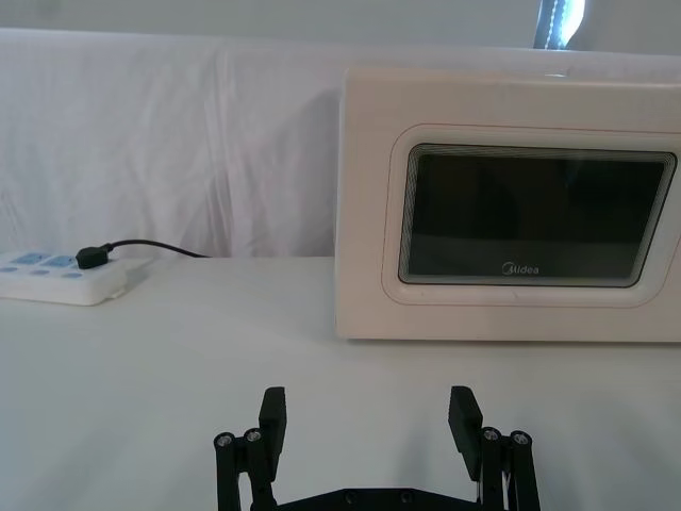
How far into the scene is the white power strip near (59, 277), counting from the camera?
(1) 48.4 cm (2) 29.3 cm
(1) 48.4 cm

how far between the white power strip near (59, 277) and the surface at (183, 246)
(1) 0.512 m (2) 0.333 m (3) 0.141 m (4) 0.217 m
(4) 0.217 m

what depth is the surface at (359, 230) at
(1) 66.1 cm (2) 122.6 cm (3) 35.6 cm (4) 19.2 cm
(3) 35.6 cm

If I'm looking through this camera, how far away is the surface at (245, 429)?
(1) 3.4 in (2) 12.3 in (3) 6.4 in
(2) 12.3 in

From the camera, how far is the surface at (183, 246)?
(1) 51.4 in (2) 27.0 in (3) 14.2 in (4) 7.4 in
(2) 27.0 in

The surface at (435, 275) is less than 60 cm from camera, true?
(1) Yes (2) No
(1) Yes

